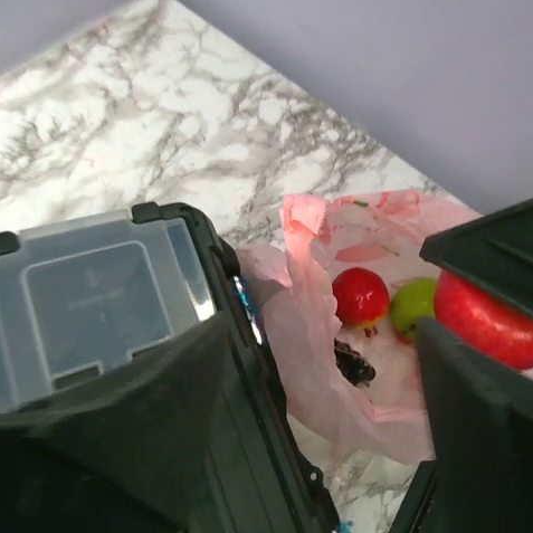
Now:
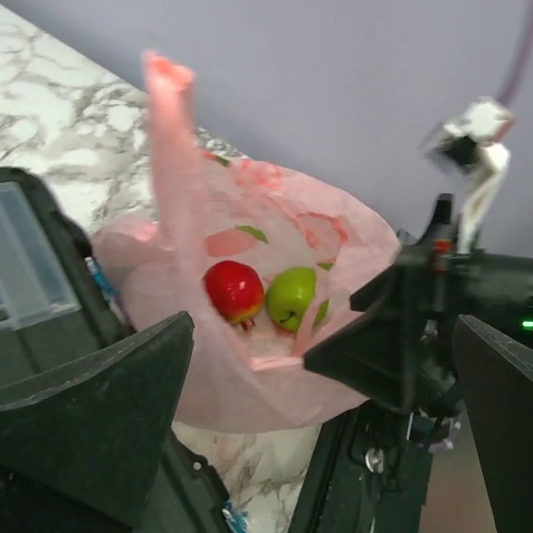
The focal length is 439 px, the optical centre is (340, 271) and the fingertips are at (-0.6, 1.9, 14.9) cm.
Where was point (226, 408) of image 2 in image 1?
[346, 440]
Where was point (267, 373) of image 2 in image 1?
[386, 426]
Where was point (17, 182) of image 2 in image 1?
[184, 218]
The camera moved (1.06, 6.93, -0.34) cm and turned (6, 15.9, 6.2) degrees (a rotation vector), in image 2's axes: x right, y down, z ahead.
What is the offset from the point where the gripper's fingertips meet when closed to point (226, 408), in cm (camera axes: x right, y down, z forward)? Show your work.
Same point in image 1: (346, 440)
Lens distortion: small
Without the rotation = (346, 440) rotated by (-6, -15.9, -6.2) degrees = (242, 507)
Disparity in y = 507 − 408 = 99 px
Pixels from centre = 507 − 271 = 236 px
Depth = (focal length × move down − pixels from centre × move ahead) / disparity = (439 × 6.93 − 236 × (-0.34)) / 99 = (3042.27 − (-80.24)) / 99 = 3122.51 / 99 = 31.5 cm
Right of the camera = (x − centre x) × depth / focal length = (226 − 340) × 31.5 / 439 = -8.2 cm
Down from the camera = (y − centre y) × depth / focal length = (408 − 271) × 31.5 / 439 = 9.8 cm
From the fingertips = (right, down, depth) − fingertips = (-8.2, 9.8, 31.5) − (-0.6, 1.9, 14.9) = (-7.6, 7.9, 16.6) cm
If I closed now, would that point be between the fingertips? no
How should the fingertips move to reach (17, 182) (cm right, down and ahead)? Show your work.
Same point in image 1: (184, 218)
Lens distortion: small
Without the rotation = (184, 218) rotated by (-6, -15.9, -6.2) degrees = (26, 287)
Disparity in y = 287 − 182 = 105 px
Pixels from centre = 287 − 271 = 16 px
Depth = (focal length × move down − pixels from centre × move ahead) / disparity = (439 × 6.93 − 16 × (-0.34)) / 105 = (3042.27 − (-5.44)) / 105 = 3047.71 / 105 = 29.0 cm
Right of the camera ≈ -21.7 cm
Down from the camera ≈ -5.9 cm
From the fingertips = (right, down, depth) − fingertips = (-21.7, -5.9, 29.0) − (-0.6, 1.9, 14.9) = (-21.1, -7.8, 14.1) cm
If I closed now, would that point be between the fingertips? no
